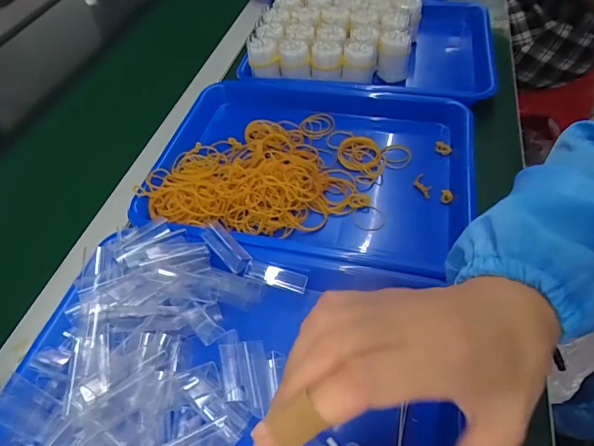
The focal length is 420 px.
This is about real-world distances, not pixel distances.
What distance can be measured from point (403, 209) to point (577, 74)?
2.521 ft

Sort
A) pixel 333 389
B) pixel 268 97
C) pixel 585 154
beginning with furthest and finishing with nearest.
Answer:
pixel 268 97
pixel 585 154
pixel 333 389

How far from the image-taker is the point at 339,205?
0.426 m

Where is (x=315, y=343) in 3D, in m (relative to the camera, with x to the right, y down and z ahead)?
(0.009, 0.056, 0.195)

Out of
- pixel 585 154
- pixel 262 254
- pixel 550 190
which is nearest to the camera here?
pixel 550 190

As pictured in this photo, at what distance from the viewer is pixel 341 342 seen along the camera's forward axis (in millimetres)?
189

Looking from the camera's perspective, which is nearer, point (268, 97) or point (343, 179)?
point (343, 179)

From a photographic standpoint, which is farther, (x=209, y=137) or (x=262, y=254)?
(x=209, y=137)

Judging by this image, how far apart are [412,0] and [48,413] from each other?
2.023ft

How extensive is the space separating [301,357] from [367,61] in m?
0.415

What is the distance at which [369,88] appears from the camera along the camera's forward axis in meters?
0.513

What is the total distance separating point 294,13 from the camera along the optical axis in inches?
22.24

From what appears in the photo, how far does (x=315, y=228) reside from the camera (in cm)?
40.9

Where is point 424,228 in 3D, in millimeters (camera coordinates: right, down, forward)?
(122, 5, 401)

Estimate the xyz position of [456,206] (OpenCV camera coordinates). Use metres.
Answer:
(0.158, -0.016, 0.417)

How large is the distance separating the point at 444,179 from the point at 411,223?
68 mm

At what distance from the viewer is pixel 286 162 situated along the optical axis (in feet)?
1.485

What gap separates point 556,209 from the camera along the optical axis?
0.807 ft

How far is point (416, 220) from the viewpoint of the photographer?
1.354 ft

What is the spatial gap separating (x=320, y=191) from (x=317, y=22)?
0.836ft

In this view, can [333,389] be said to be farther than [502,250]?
No

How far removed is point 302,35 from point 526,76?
0.642m

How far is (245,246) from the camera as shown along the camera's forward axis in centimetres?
37.2
